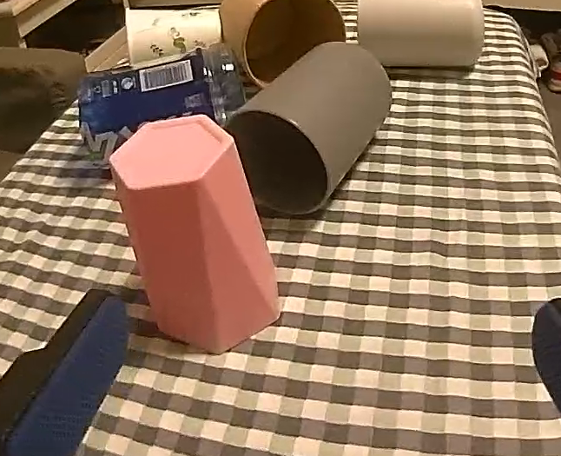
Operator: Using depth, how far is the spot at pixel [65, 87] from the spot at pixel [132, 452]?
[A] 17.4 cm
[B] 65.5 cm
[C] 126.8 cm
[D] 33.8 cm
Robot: B
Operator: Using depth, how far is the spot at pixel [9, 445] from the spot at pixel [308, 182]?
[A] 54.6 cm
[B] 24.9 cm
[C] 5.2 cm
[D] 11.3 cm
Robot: B
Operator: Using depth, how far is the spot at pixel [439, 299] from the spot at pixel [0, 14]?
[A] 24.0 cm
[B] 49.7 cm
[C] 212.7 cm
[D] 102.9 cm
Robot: D
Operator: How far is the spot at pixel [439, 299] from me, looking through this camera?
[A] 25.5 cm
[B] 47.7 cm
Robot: A
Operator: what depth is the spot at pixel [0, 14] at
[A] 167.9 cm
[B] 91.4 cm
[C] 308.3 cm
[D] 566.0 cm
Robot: B
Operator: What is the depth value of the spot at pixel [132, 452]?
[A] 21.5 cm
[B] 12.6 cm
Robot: A
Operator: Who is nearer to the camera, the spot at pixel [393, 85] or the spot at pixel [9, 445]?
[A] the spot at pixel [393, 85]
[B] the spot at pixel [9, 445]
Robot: B
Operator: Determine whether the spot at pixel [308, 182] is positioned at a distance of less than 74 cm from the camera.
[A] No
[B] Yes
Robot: B
